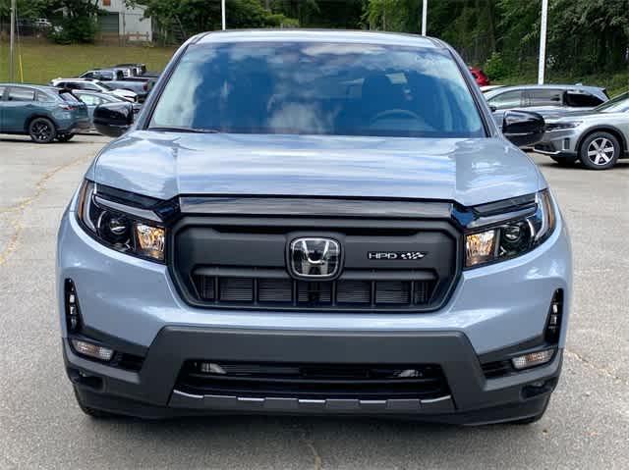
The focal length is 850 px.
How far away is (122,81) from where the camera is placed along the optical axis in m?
36.6

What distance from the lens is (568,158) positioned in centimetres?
1538

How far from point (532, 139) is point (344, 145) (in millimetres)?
1554

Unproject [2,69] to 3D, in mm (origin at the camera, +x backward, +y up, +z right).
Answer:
(-56719, 11112, -20876)

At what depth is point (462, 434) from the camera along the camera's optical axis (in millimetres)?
3682

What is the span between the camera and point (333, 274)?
3002 millimetres

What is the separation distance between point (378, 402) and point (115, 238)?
1133 millimetres

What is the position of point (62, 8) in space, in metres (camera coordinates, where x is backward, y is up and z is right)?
(-70.81, 18.96, -21.06)

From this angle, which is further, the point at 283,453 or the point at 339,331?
the point at 283,453

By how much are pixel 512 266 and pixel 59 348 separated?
110 inches

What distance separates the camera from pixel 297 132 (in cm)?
405

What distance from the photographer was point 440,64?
4.67 meters

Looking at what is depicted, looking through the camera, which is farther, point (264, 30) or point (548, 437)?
point (264, 30)

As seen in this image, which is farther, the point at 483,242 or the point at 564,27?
the point at 564,27

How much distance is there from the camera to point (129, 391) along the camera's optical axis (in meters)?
3.09

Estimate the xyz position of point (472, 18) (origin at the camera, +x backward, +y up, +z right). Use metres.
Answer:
(-50.34, 12.90, 9.37)

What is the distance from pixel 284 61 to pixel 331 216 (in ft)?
5.96

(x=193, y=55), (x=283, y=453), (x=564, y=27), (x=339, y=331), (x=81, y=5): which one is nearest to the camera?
(x=339, y=331)

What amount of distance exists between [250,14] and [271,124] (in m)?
65.5

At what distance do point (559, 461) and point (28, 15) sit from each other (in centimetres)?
7165

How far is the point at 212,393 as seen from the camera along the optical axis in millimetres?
3033

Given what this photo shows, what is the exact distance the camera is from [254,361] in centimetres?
294

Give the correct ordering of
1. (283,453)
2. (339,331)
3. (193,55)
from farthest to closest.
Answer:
(193,55)
(283,453)
(339,331)
